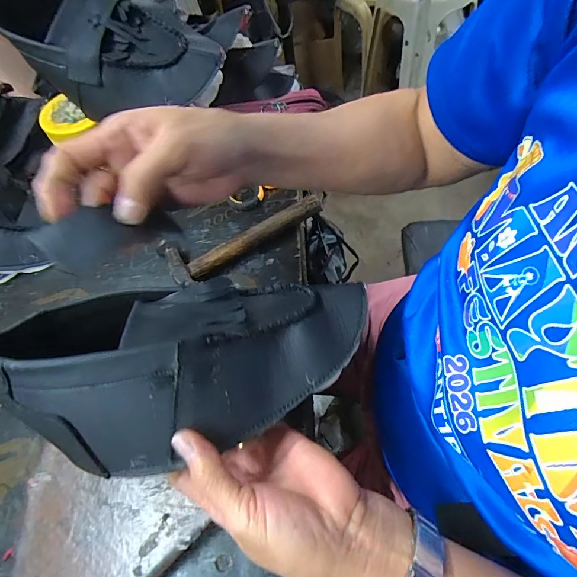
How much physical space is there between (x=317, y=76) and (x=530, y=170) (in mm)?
1760

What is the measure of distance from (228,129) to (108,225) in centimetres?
9.9

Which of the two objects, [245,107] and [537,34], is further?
[245,107]

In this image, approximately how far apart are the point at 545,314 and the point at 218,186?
0.220m

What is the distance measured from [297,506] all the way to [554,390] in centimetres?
14.8

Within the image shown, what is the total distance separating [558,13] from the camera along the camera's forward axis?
17.9 cm

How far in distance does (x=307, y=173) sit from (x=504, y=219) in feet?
0.504

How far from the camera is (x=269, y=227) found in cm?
41.1

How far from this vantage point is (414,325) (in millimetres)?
300

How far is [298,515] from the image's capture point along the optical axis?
197mm

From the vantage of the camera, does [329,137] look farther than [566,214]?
Yes

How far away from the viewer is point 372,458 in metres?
0.427

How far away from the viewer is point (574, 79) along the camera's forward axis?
0.582ft

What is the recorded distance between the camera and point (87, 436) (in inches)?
8.54

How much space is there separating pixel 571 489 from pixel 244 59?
55.8 centimetres

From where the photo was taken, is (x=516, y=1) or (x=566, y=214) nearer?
(x=566, y=214)

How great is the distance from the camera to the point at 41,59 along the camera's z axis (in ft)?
1.319

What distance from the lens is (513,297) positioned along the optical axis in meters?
0.209

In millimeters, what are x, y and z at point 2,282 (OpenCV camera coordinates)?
(-362, -8, 460)

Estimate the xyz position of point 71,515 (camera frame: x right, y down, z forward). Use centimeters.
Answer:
(-17.3, 18.1, 28.9)

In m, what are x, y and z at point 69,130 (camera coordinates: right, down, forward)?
(-0.273, -0.197, 0.453)

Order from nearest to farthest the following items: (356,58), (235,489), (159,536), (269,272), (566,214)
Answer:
(566,214), (235,489), (159,536), (269,272), (356,58)

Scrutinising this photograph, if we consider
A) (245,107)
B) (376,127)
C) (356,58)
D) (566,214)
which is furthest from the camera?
(356,58)
